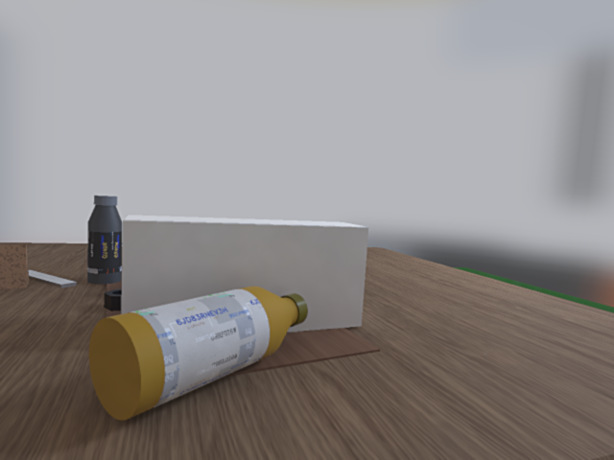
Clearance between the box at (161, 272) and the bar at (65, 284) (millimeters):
190
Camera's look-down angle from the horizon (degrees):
5
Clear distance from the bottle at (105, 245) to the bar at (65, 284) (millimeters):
15
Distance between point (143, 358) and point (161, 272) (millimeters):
135
